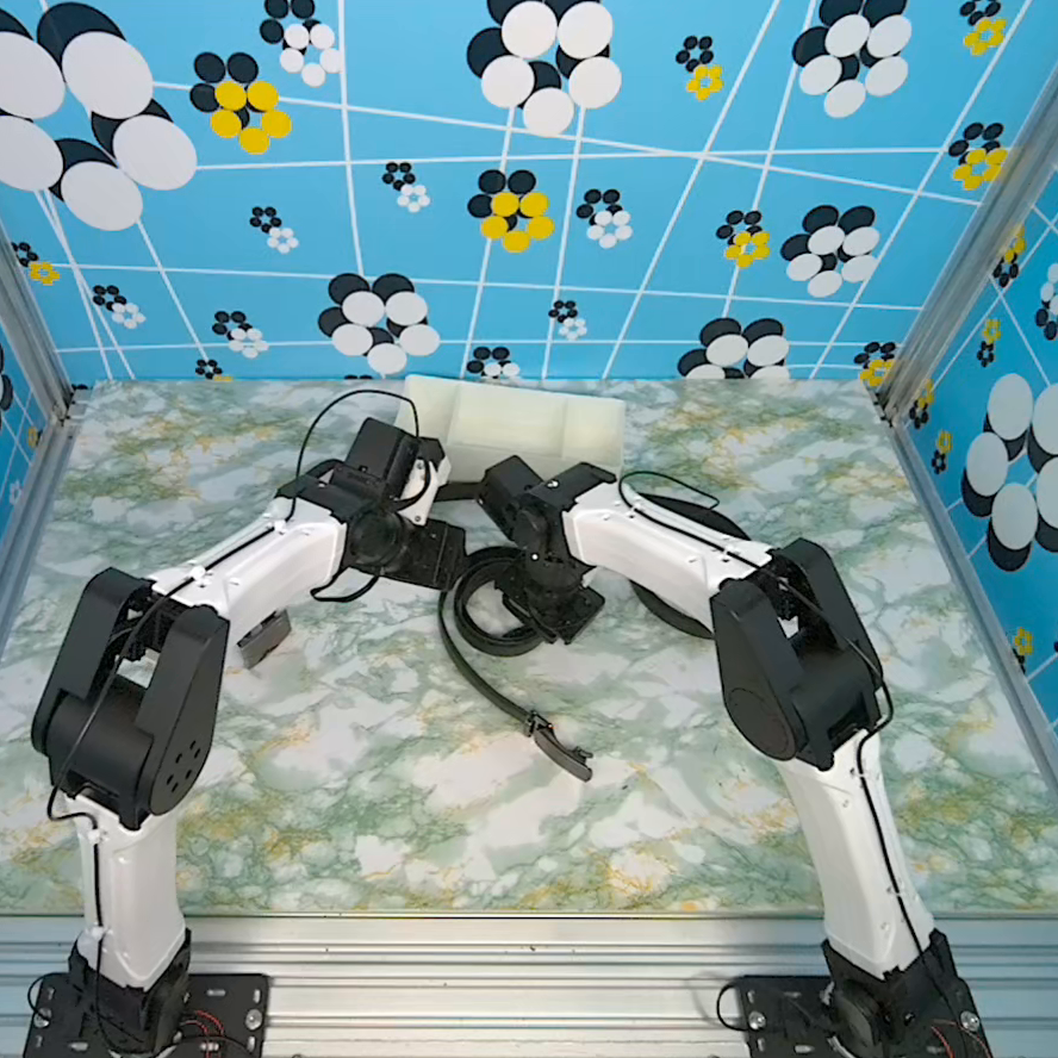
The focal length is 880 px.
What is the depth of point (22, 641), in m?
0.994
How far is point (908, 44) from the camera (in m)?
0.893
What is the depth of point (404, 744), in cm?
91.4
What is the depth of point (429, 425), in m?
1.158
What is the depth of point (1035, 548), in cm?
99.4
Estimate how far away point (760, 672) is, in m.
0.571
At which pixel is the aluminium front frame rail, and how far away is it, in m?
(381, 1034), 0.756 m
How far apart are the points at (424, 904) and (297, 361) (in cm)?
72.4
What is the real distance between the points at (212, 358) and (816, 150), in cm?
79.8
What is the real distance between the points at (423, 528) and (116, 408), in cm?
57.6
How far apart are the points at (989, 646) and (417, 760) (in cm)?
69.2
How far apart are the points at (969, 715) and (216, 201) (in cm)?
101.6
